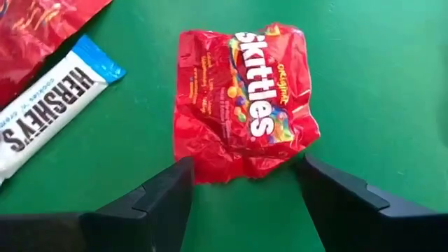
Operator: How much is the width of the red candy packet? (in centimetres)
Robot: 6.2 centimeters
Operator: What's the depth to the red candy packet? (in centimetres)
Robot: 10.0 centimeters
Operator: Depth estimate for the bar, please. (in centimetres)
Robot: 11.2 centimeters
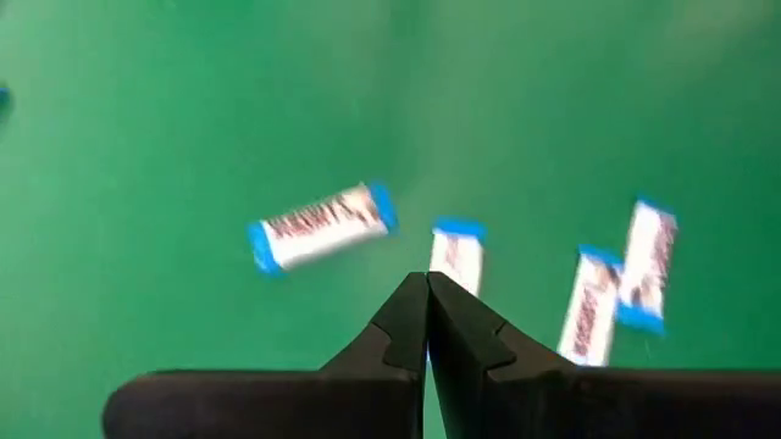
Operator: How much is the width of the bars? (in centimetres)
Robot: 3.4 centimeters
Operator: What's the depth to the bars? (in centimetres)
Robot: 25.7 centimeters
